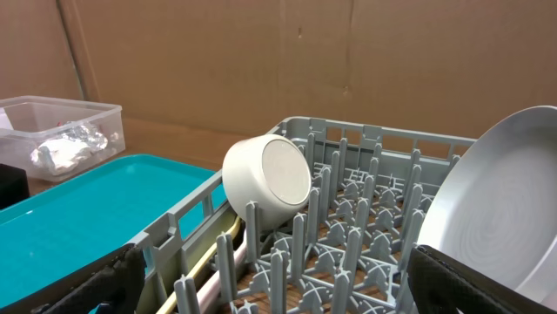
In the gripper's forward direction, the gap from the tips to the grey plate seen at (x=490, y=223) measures 0.119 meters.
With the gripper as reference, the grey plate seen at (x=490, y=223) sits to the right.
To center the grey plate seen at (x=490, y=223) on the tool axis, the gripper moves 0.178 meters to the right and 0.078 meters down.
